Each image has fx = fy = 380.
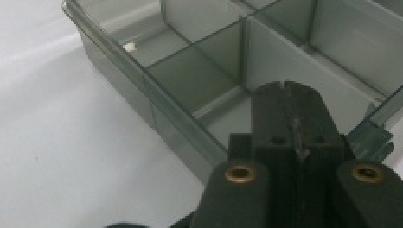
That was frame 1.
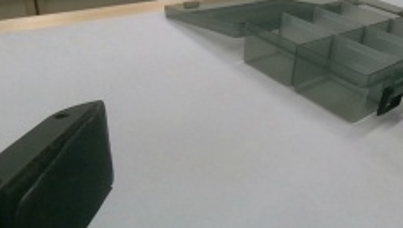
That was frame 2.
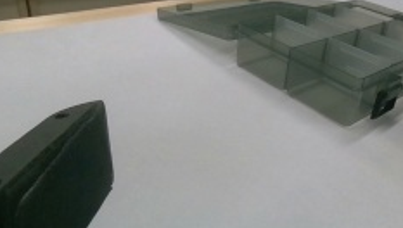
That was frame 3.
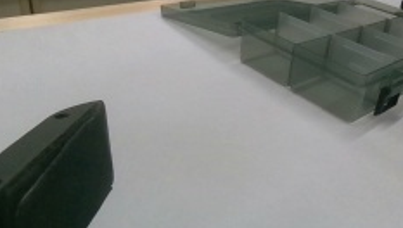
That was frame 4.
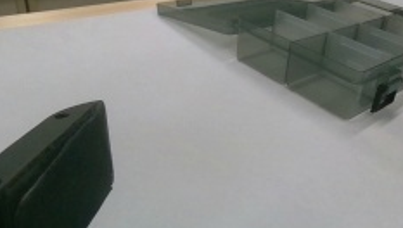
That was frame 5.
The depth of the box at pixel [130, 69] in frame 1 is 13.6 centimeters.
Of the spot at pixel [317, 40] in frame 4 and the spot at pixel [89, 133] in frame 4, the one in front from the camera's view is the spot at pixel [89, 133] in frame 4.
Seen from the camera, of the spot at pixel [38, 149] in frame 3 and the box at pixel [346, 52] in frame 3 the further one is the box at pixel [346, 52] in frame 3.
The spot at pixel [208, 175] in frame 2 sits 22.0 centimeters from the camera.
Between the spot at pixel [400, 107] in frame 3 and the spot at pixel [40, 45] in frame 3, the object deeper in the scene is the spot at pixel [40, 45] in frame 3.
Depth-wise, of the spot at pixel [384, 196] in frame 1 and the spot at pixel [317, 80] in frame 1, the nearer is the spot at pixel [384, 196] in frame 1.
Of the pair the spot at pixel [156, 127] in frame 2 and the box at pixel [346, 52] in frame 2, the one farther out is the box at pixel [346, 52] in frame 2.
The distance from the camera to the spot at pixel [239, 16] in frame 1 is 15.1 centimeters.
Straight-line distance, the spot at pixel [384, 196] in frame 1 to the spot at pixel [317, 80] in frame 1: 7.7 centimeters.
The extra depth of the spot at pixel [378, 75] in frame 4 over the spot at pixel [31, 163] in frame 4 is 18.1 centimeters.
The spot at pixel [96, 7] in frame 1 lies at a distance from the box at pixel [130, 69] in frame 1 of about 5.9 centimeters.
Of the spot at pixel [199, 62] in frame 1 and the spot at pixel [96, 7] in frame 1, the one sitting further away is the spot at pixel [96, 7] in frame 1.
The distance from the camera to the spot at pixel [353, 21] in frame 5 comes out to 33.7 centimeters.
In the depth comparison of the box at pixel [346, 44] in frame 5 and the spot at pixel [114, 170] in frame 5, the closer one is the spot at pixel [114, 170] in frame 5.
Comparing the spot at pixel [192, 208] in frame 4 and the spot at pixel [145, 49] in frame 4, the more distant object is the spot at pixel [145, 49] in frame 4.
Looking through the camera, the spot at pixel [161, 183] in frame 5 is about 20.9 centimeters away.
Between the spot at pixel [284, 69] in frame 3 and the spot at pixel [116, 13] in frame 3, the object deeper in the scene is the spot at pixel [116, 13] in frame 3.
